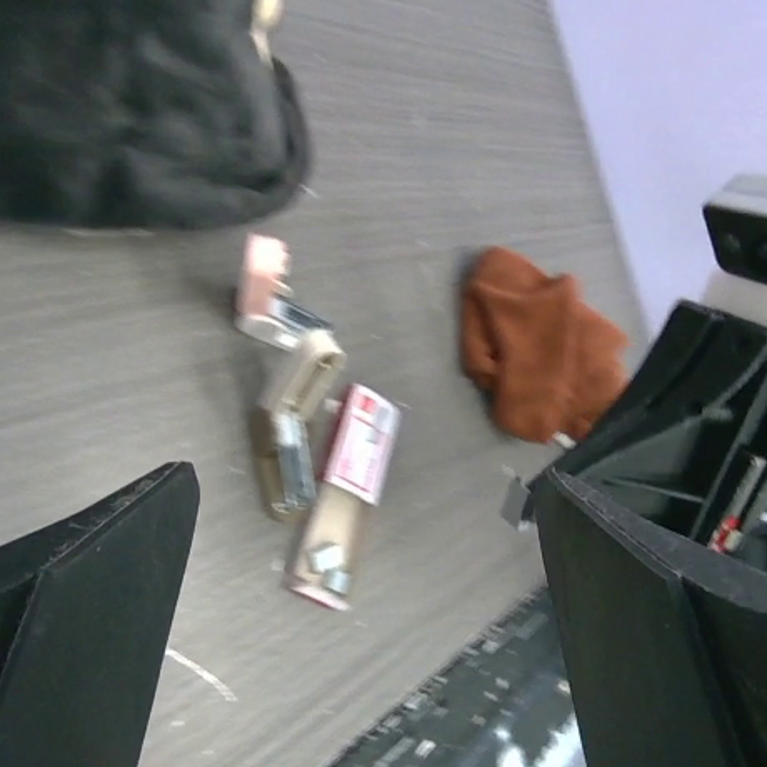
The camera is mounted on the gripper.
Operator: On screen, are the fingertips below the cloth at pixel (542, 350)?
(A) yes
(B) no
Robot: A
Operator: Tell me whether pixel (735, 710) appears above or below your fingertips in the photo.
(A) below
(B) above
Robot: A
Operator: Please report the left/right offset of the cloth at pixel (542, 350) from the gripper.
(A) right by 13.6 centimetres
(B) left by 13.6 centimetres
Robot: A
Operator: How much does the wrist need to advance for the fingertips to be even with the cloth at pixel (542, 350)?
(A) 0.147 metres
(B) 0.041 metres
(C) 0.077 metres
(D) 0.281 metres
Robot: D
